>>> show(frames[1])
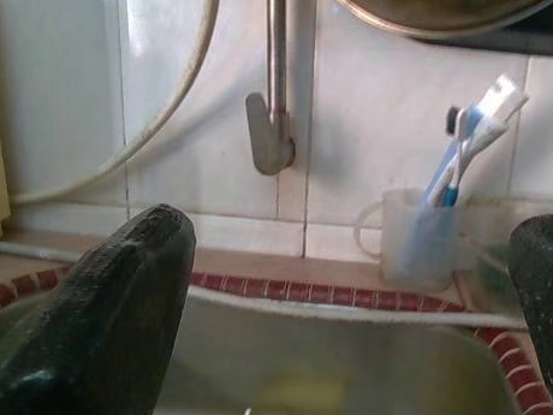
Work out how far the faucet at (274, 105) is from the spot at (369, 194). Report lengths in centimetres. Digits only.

12.7

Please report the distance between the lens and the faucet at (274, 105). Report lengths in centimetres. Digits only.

42.9

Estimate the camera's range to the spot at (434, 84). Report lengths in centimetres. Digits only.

43.2

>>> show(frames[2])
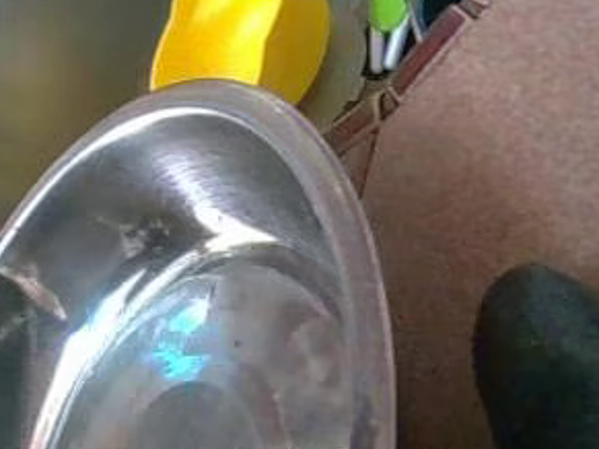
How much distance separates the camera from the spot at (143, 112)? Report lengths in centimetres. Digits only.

15.1

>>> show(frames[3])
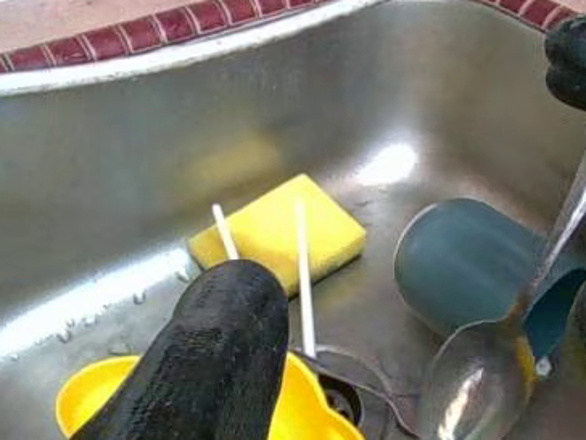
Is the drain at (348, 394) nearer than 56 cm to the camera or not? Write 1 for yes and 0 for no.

1

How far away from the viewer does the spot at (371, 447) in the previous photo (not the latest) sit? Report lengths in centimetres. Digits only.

8.7

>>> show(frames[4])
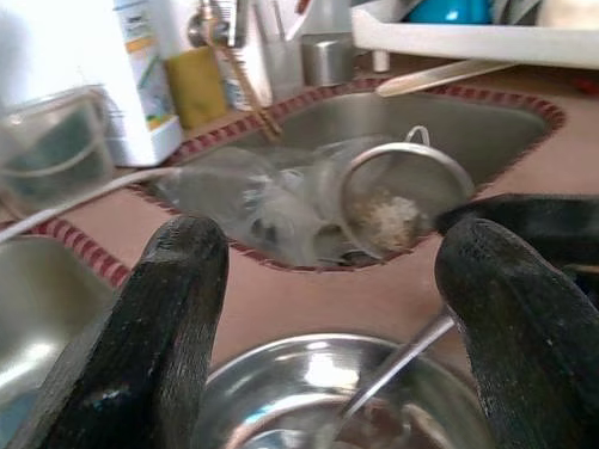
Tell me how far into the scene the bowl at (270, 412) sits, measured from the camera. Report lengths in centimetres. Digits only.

23.6

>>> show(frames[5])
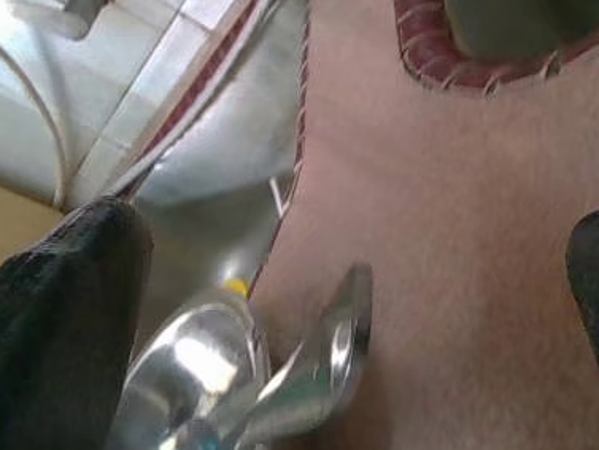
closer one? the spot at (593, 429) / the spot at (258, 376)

spot at (593, 429)

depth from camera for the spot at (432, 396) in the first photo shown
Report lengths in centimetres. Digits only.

38.6

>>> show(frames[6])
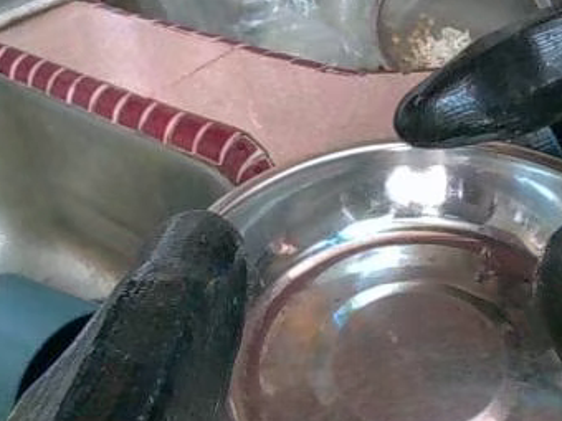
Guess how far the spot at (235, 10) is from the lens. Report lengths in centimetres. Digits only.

56.5

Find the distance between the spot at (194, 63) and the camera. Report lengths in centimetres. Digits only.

36.9

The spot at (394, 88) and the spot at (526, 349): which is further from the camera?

spot at (394, 88)

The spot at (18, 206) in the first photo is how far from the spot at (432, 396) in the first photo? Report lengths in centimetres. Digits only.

46.0

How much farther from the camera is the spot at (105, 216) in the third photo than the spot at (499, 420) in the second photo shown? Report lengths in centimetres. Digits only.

29.9

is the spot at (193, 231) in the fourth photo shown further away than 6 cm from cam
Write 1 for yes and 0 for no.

1

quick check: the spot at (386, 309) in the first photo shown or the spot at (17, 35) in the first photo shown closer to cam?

spot at (386, 309) in the first photo shown

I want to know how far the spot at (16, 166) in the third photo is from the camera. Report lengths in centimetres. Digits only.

34.8

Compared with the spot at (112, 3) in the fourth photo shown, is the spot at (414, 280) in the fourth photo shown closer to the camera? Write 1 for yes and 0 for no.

1

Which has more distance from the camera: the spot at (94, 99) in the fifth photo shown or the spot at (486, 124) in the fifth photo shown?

spot at (94, 99) in the fifth photo shown

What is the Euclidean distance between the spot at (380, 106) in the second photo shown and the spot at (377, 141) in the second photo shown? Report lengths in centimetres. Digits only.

0.7

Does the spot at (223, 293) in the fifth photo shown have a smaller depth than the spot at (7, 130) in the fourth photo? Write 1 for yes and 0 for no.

1

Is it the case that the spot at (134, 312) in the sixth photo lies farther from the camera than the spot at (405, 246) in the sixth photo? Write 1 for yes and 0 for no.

0

